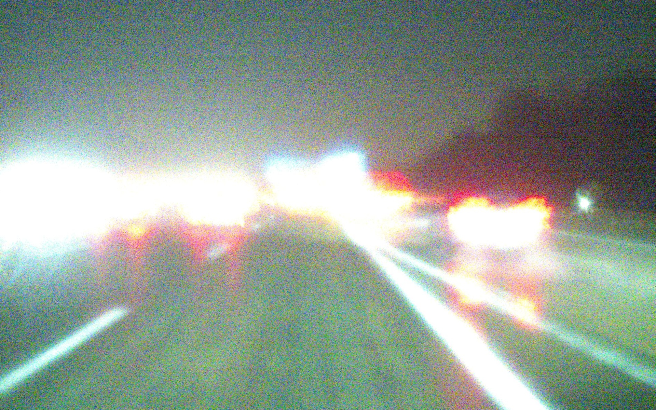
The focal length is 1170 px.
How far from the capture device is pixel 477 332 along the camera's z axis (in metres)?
11.9

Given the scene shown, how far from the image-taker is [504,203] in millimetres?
23972

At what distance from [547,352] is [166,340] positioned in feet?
11.9

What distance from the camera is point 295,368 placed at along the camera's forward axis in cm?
958

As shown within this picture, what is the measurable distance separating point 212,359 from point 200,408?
2.03m

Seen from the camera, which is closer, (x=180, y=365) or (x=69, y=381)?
(x=69, y=381)

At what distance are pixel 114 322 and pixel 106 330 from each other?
2.80 ft

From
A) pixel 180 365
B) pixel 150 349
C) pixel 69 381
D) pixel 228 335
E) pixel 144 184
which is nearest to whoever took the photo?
pixel 69 381

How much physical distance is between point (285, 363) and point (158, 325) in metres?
2.86

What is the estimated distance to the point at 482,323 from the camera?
12.7 m

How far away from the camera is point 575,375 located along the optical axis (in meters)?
9.32

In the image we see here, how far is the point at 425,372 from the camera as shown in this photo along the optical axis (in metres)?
9.29

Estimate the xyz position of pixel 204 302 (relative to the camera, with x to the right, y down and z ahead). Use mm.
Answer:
(-1542, 1284, 14875)

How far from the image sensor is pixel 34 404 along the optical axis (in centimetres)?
799

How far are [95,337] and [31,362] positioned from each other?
7.58 ft

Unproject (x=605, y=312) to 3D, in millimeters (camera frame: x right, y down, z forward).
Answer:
(3358, 1334, 14062)

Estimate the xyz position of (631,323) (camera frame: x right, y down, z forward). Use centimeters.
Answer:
(335, 133, 1286)

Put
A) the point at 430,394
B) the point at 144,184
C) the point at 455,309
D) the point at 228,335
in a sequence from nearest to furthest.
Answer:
1. the point at 430,394
2. the point at 228,335
3. the point at 455,309
4. the point at 144,184

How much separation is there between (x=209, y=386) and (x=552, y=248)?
16070 mm

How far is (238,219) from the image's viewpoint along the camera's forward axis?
4211cm

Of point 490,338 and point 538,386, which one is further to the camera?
point 490,338

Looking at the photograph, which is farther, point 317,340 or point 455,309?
point 455,309

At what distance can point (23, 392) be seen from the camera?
8409 mm
